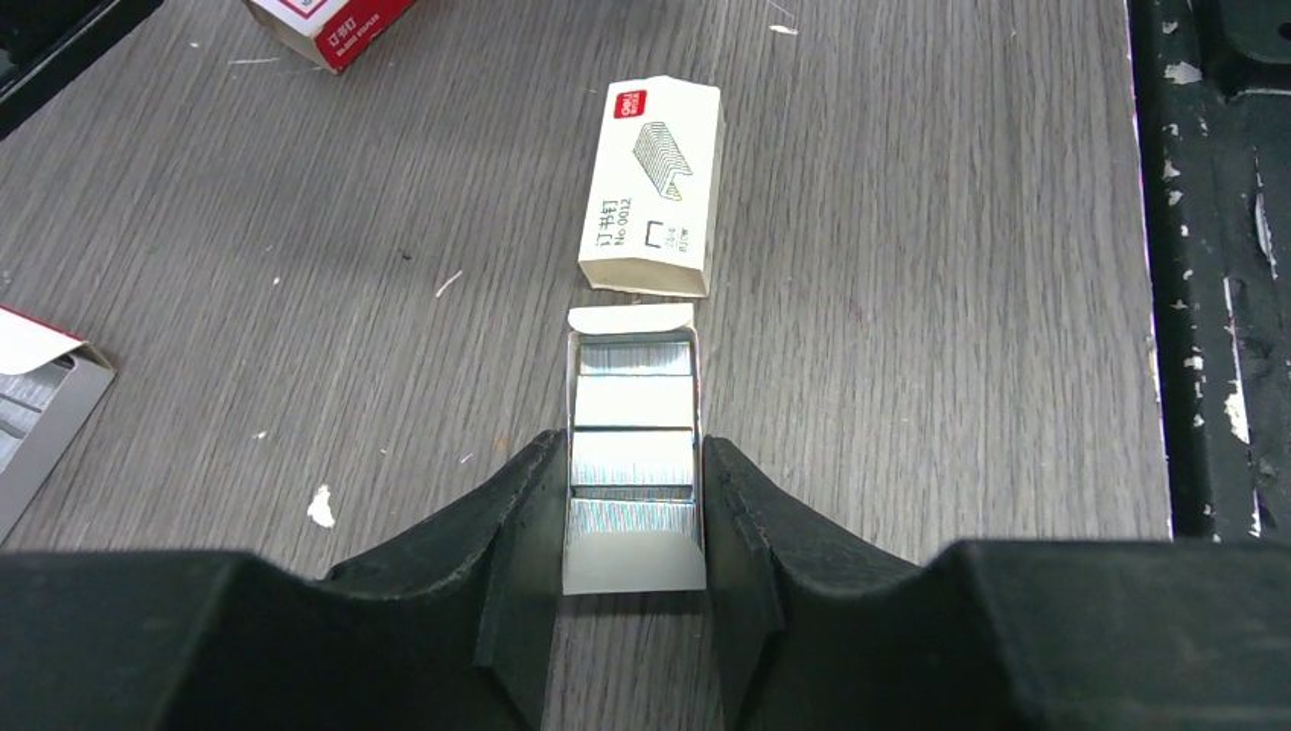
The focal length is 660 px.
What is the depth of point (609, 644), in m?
0.142
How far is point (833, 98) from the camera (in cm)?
18.6
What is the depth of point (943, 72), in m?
0.185
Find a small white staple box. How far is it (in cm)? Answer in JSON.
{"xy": [647, 227], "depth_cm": 15.5}
